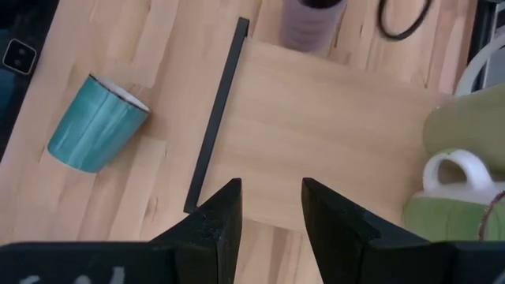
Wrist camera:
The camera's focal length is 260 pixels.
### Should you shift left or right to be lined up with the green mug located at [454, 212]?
right

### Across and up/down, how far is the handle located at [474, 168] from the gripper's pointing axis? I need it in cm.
17.3 to the right and 3.7 down

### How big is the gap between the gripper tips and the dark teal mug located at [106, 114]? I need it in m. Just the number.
0.301

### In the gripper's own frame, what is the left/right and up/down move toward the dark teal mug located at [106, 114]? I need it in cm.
19.8 to the left and 2.6 down

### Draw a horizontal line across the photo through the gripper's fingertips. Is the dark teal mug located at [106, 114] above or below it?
above

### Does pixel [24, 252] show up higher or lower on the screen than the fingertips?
lower

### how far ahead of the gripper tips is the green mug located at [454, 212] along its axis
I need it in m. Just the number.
0.081

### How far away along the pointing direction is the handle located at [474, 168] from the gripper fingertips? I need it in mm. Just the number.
92

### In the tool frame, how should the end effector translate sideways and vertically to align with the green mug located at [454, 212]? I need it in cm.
15.8 to the right and 7.2 down

